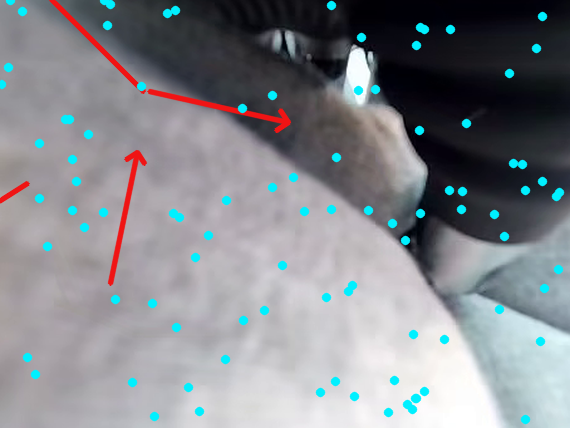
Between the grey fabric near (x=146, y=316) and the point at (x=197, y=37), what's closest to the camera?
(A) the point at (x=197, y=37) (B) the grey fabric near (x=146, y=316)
(B) the grey fabric near (x=146, y=316)
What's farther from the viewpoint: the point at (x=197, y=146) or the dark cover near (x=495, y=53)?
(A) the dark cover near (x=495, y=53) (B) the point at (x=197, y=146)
(B) the point at (x=197, y=146)
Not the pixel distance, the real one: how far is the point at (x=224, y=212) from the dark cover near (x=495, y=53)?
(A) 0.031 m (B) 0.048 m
(B) 0.048 m
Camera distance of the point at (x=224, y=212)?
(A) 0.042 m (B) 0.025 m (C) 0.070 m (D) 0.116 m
(C) 0.070 m
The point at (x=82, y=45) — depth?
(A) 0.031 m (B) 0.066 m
(B) 0.066 m
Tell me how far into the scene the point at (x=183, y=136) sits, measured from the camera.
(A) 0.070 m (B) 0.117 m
(A) 0.070 m
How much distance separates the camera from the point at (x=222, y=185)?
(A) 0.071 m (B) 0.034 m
(A) 0.071 m
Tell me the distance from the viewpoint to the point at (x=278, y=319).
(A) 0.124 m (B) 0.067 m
(B) 0.067 m
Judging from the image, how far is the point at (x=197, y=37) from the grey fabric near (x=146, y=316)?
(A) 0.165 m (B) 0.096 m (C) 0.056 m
(C) 0.056 m
